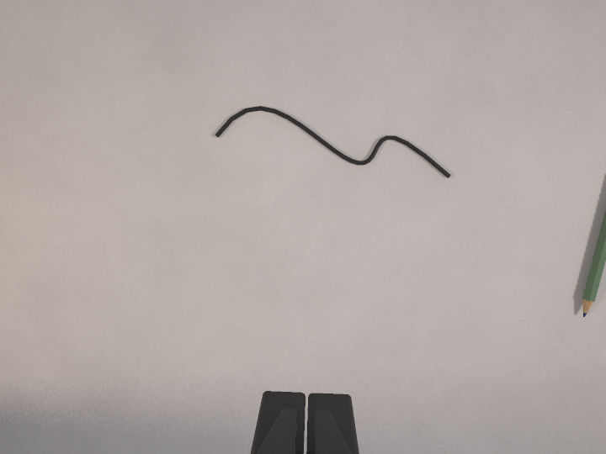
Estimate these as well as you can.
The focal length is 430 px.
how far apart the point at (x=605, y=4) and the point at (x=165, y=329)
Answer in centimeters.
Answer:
38.5
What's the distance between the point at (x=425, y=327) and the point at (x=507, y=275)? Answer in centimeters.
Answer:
7.2
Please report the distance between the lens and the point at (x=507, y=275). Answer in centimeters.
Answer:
31.6
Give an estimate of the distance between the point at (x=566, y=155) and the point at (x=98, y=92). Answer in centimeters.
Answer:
33.3
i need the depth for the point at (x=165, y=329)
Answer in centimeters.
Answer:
32.5
